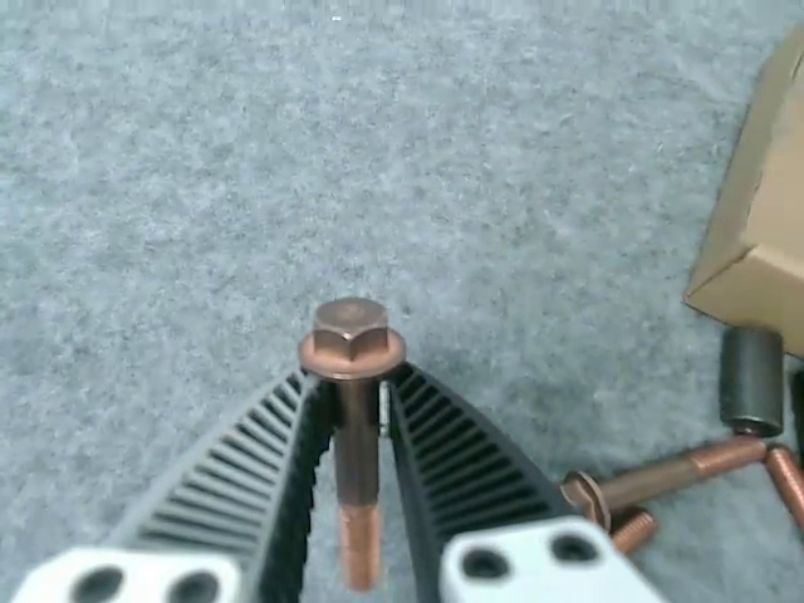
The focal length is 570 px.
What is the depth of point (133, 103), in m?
0.242
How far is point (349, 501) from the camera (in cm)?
13.4
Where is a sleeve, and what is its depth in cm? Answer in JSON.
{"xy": [753, 380], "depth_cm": 18.4}
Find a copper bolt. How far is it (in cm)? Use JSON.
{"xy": [357, 452], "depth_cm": 12.6}
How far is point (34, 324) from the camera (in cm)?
19.3
